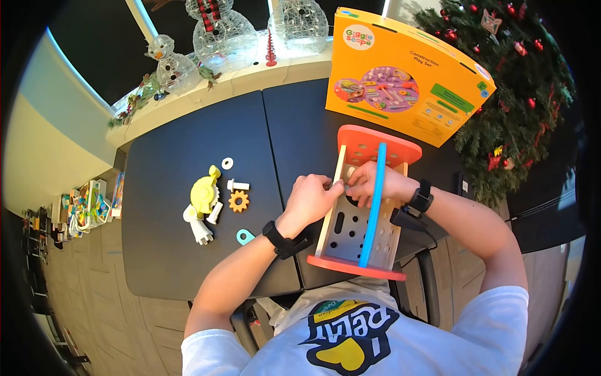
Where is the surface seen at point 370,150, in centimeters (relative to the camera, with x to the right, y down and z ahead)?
(15.0, -6.7, 37.4)

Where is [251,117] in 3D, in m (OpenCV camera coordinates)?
(-0.139, -0.201, 0.554)

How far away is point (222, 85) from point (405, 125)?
121.3 cm

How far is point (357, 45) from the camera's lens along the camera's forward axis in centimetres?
30.9

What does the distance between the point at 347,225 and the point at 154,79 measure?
164.4cm

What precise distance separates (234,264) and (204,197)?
0.222 m

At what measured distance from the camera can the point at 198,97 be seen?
1176mm

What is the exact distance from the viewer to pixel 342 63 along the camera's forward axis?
0.366 metres

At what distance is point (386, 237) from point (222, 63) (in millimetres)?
1416

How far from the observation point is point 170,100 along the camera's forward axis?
1135 mm

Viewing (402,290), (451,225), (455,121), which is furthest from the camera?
(402,290)

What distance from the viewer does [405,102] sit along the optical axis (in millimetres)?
405

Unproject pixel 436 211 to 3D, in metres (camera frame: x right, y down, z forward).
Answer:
(0.232, 0.046, 0.258)

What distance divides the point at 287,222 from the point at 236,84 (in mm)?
1250

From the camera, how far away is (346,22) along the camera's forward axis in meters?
0.266

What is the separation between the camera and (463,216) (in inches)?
8.74

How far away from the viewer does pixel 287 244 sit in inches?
12.16

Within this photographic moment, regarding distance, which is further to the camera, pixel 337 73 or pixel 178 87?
pixel 178 87

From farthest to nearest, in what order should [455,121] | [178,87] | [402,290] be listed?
1. [178,87]
2. [402,290]
3. [455,121]

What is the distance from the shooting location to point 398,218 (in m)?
0.309

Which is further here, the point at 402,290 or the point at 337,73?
the point at 402,290

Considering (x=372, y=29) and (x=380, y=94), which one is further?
(x=380, y=94)

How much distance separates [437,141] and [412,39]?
14.07 inches
